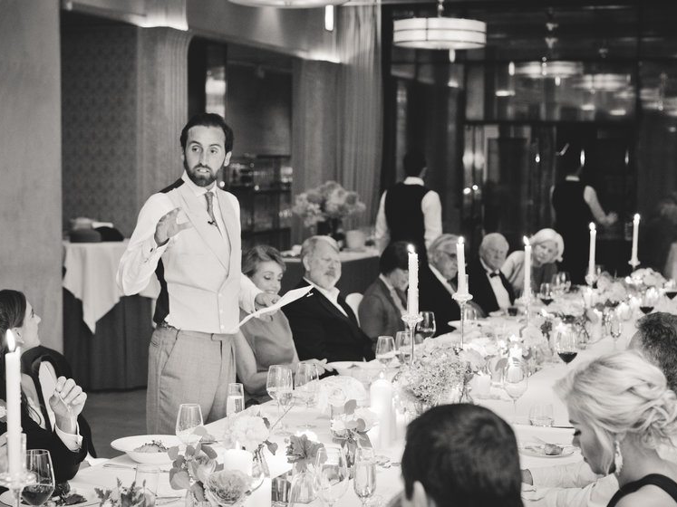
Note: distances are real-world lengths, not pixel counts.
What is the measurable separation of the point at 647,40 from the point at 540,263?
16.2 feet

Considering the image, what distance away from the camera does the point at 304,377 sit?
11.8 ft

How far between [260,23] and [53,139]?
4.20 m

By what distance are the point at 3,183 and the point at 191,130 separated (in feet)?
9.50

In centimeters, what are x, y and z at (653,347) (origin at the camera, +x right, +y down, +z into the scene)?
(89, 27, 307)

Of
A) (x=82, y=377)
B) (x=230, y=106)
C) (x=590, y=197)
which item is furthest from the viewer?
(x=230, y=106)

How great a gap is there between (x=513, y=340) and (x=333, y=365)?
34.4 inches

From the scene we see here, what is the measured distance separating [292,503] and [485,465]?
1006 mm

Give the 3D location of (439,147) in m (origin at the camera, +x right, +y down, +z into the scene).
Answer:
(1.16, -1.22, 12.47)

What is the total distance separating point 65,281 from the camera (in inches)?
297

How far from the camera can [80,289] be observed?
24.8 feet

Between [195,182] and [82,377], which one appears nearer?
[195,182]

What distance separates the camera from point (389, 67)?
40.6 ft

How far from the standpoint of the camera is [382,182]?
40.8 feet

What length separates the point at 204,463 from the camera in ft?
7.99

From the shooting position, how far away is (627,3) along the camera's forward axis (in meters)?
11.5

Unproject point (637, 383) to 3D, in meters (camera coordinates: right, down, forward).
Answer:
(0.62, 0.27, 2.25)

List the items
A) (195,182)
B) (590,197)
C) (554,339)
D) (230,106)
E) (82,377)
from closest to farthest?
(195,182) < (554,339) < (82,377) < (590,197) < (230,106)

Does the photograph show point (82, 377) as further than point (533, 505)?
Yes

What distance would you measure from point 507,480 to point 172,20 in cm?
802

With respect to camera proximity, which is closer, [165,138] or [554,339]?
[554,339]

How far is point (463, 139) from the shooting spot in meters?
12.4

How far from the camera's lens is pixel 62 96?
921 centimetres
